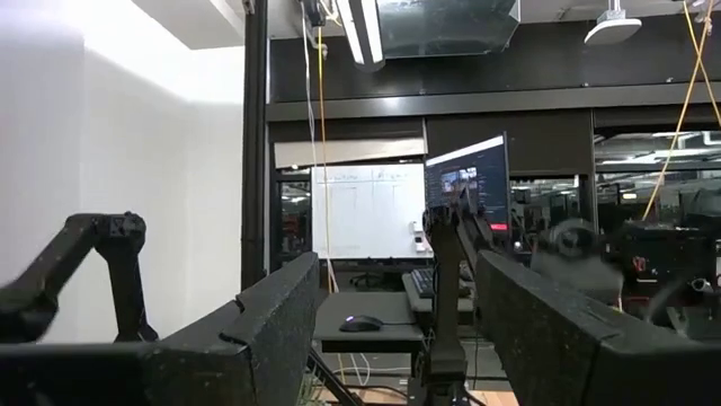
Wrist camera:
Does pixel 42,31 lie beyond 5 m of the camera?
No.

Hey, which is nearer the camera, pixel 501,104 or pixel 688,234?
Pixel 688,234.

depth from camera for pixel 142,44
Approximately 2.71 m.

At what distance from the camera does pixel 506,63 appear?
Approximately 3.50 m.

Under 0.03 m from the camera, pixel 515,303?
No.

